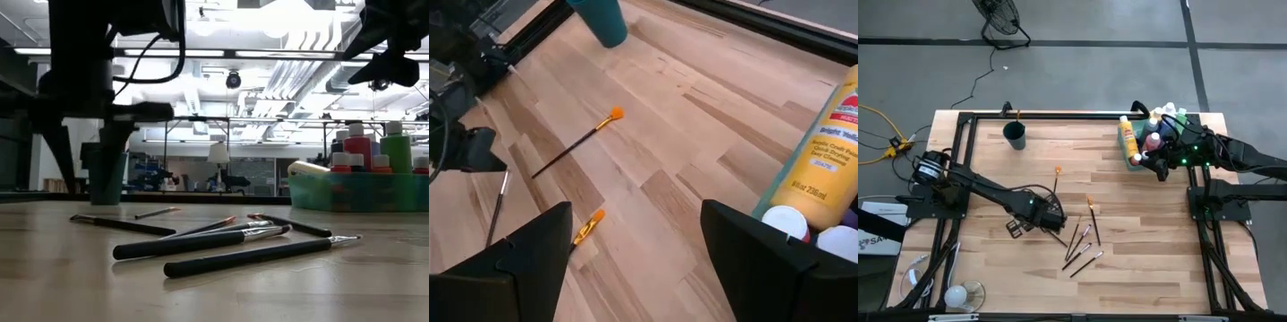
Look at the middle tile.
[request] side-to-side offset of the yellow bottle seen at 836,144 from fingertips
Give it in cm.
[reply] right by 15.9 cm
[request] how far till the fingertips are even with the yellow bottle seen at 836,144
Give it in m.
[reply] 0.114 m
